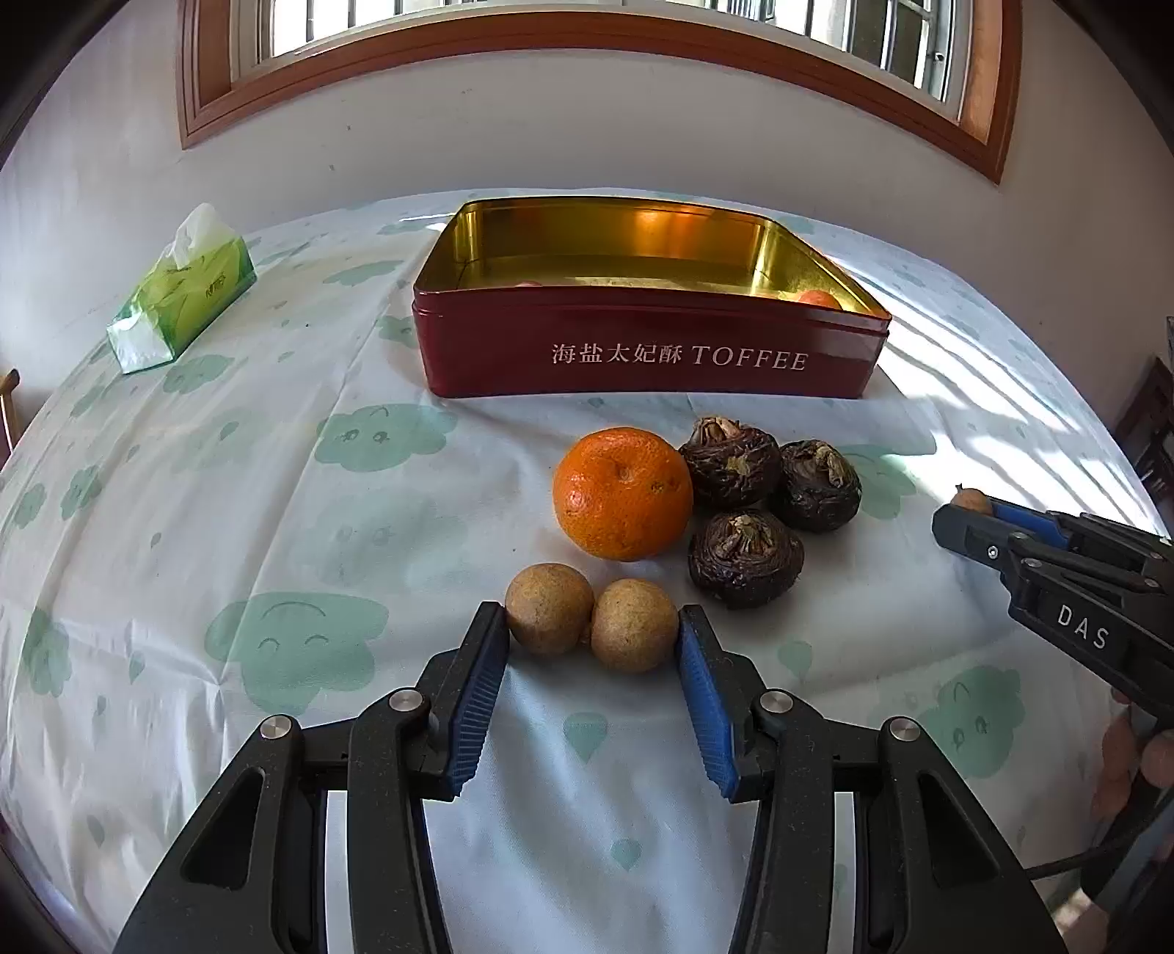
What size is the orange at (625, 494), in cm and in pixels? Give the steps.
Physical size: about 4.1 cm
Endpoints: (552, 494), (692, 494)
Size in pixels = 692 - 552 = 140 px
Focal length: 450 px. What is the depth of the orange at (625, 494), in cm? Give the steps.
Distance from the camera = focal length * physical size / size in pixels = 450 * 4.1 / 140 = 13.2 cm
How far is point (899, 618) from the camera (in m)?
0.131
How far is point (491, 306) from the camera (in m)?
0.163
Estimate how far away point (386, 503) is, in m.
0.153
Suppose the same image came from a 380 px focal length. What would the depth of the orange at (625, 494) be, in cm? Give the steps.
Distance from the camera = focal length * physical size / size in pixels = 380 * 4.1 / 140 = 11.1 cm
